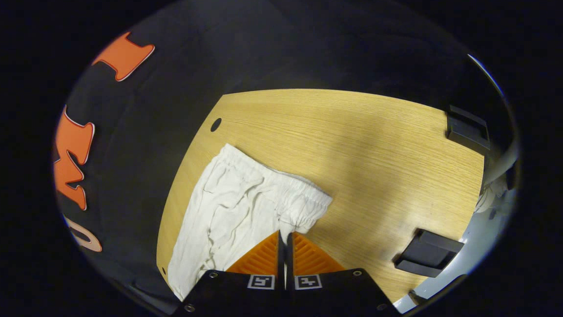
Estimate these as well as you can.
closer: pixel (329, 194) or pixel (385, 83): Pixel (329, 194)
pixel (154, 192) camera distance: 42.5 cm
Distance (pixel (331, 146), pixel (386, 73)): 52.3 cm
range to pixel (386, 73): 41.0 cm
which nearer pixel (166, 191) vs pixel (331, 146): Pixel (331, 146)
camera-to-pixel (382, 102) distance: 18.4 cm
